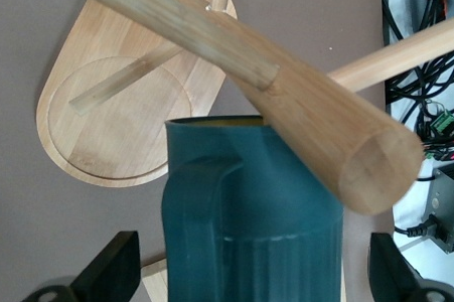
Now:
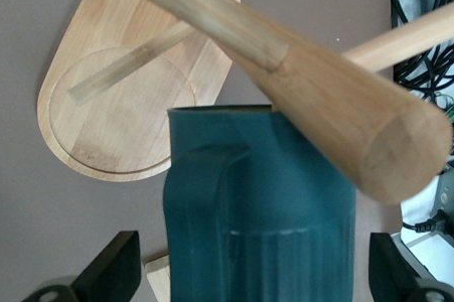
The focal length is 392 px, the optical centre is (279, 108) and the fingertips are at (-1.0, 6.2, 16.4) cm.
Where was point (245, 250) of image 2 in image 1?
[238, 255]
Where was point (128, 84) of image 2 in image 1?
[125, 92]
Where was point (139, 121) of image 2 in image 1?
[136, 128]
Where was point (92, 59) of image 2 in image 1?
[90, 68]
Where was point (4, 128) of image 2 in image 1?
[3, 135]
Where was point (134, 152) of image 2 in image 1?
[131, 158]
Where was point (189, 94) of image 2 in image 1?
[185, 101]
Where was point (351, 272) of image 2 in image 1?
[339, 276]
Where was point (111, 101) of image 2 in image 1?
[108, 109]
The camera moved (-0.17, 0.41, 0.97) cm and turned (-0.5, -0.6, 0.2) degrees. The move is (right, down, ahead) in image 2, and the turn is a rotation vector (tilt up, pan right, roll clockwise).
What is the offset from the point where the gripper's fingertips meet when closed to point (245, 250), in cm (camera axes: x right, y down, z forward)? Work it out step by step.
Match in image 1: (238, 255)
Lens distortion: small
Without the rotation = (238, 255) rotated by (0.5, 0.6, -0.2) degrees = (243, 251)
Shift in x = 243 - 245 = -2 px, too small to triangulate
Estimated depth ≈ 13.2 cm
Right of the camera = (x - centre x) · depth / focal length = (245 - 279) · 13.2 / 392 = -1.1 cm
Down from the camera = (y - centre y) · depth / focal length = (250 - 108) · 13.2 / 392 = 4.8 cm
From the fingertips = (right, down, depth) - fingertips = (-1.1, 4.8, 13.2) - (-1.0, 6.2, 16.4) = (-0.1, -1.4, -3.2) cm
Between the fingers? maybe
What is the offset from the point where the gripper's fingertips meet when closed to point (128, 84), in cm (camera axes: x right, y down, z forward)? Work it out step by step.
Match in image 1: (125, 92)
Lens distortion: small
Without the rotation = (125, 92) rotated by (0.5, 0.6, -0.2) degrees = (130, 89)
Shift in y = 89 - 84 = 5 px, too small to triangulate
Estimated depth ≈ 33.2 cm
Right of the camera = (x - centre x) · depth / focal length = (128 - 279) · 33.2 / 392 = -12.8 cm
Down from the camera = (y - centre y) · depth / focal length = (84 - 108) · 33.2 / 392 = -2.0 cm
From the fingertips = (right, down, depth) - fingertips = (-12.8, -2.0, 33.2) - (-1.0, 6.2, 16.4) = (-11.8, -8.2, 16.8) cm
Between the fingers? no
